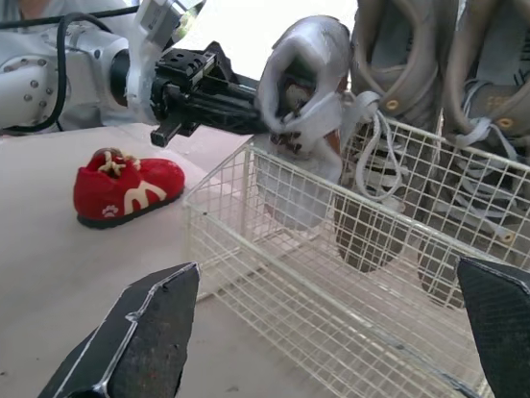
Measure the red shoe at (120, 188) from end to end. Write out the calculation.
Real size ≈ 12.4 cm
Endpoints: (74, 188), (182, 188)
Size in the image = 182 − 74 = 108 px
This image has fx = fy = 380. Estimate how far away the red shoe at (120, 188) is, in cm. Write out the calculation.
Depth = focal length × real size ÷ size in the image = 380 × 12.4 ÷ 108 = 43.6 cm
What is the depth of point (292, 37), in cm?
24.8
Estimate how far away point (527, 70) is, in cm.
23.9
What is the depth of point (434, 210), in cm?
29.7
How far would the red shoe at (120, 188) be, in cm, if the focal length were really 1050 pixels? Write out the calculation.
Depth = focal length × real size ÷ size in the image = 1050 × 12.4 ÷ 108 = 120.6 cm
